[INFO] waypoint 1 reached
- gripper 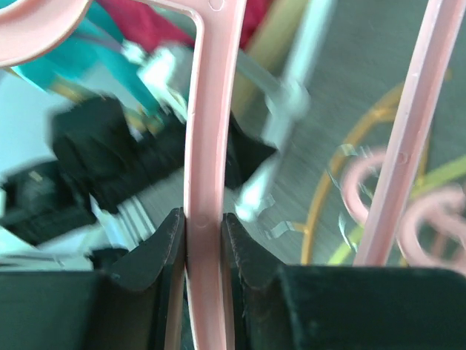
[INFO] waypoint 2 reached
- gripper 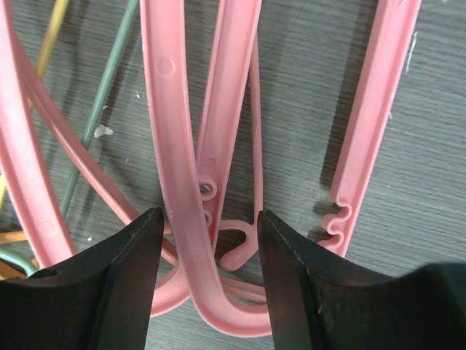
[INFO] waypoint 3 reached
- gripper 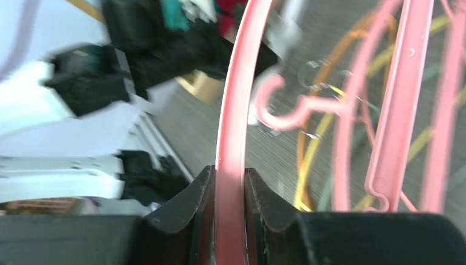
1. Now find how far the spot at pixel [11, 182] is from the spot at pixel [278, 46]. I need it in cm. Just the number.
46.9
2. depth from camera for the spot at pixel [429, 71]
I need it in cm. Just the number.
33.5
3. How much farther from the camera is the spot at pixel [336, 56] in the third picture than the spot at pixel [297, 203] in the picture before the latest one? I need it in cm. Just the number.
26.1
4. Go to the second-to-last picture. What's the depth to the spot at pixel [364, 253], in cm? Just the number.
16.9
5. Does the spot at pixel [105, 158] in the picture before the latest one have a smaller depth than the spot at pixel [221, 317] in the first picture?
no
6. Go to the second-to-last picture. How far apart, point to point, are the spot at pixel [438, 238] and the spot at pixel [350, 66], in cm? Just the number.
9.8
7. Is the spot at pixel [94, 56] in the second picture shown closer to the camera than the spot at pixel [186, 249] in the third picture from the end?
no
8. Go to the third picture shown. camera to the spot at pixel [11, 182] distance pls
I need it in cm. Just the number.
35.0
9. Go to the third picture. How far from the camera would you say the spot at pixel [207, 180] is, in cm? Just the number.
11.7
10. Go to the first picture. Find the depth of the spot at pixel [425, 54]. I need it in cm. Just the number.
14.8
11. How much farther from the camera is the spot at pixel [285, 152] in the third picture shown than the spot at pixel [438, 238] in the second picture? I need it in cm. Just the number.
26.5
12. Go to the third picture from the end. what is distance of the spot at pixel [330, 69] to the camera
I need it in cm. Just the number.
46.6
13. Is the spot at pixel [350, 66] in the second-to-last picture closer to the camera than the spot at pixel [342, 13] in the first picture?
yes
